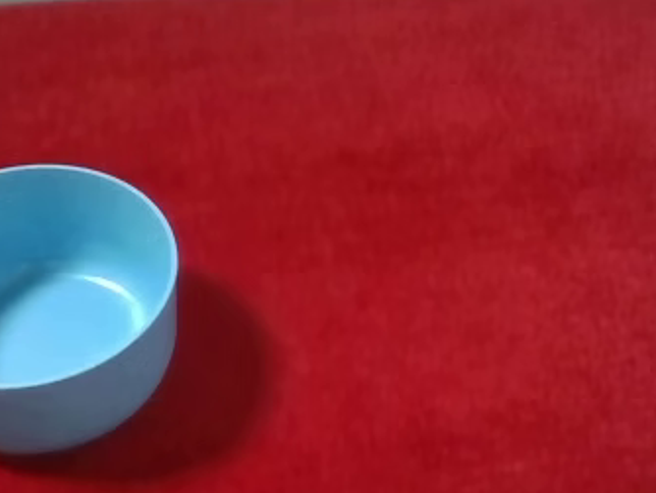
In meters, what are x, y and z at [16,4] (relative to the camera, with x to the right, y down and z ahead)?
(-0.168, -0.130, 0.640)

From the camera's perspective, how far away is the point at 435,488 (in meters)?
0.43

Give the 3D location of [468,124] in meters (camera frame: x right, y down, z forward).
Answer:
(0.068, -0.059, 0.581)

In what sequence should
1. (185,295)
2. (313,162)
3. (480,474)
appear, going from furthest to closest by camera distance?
(313,162)
(185,295)
(480,474)

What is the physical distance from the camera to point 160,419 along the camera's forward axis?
17.61 inches

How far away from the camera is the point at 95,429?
1.412ft

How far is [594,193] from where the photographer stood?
55.1 centimetres

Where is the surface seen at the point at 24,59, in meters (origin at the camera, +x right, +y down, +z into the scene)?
(-0.155, -0.095, 0.606)

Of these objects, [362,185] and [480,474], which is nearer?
[480,474]

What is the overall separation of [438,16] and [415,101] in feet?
0.26

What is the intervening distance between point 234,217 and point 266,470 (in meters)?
0.13

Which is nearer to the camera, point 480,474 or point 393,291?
point 480,474

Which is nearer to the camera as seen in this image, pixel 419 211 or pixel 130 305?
pixel 130 305

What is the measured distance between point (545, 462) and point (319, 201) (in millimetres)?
160

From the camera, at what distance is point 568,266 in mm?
515

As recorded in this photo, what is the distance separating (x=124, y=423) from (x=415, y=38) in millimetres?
284

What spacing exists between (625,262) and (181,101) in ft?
0.73

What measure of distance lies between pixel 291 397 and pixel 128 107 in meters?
0.19

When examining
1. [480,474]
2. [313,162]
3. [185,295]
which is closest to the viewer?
[480,474]

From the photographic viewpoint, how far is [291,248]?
0.52 meters

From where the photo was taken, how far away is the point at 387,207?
0.54 meters

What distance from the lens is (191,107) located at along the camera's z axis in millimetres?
582

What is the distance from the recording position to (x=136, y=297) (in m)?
0.48
